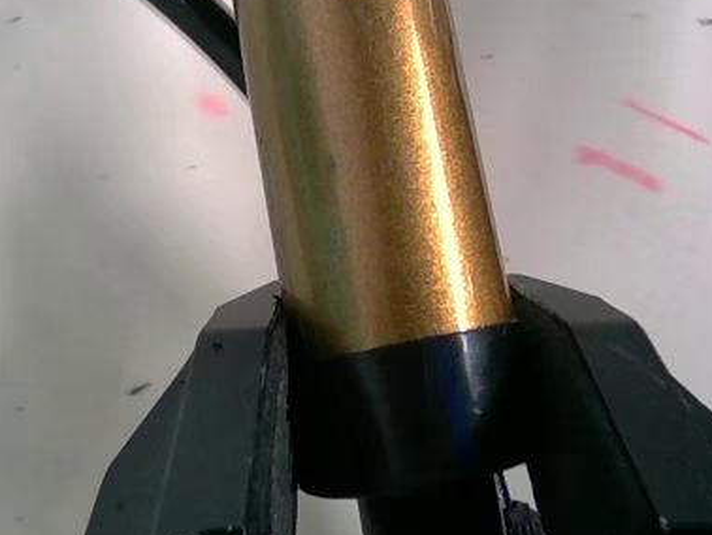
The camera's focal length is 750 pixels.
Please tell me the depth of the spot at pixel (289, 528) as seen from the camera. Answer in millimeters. Approx. 71 millimeters.
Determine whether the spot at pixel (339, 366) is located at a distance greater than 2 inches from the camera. Yes.
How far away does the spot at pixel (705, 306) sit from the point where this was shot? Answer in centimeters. Approx. 15.6 centimeters.
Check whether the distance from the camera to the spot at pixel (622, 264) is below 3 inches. No.
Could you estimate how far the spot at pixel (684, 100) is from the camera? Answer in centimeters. Approx. 18.0 centimeters.
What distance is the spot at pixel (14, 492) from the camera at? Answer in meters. Approx. 0.107 meters.
